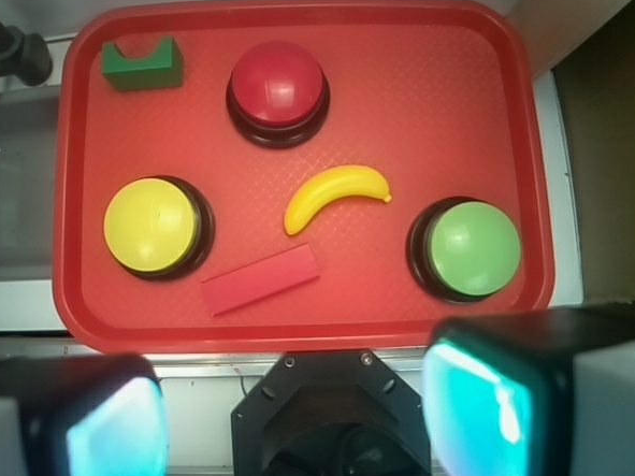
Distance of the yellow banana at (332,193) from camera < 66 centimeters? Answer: yes
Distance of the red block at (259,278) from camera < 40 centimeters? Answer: yes
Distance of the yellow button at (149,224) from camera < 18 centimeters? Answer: no
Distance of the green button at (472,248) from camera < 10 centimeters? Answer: no
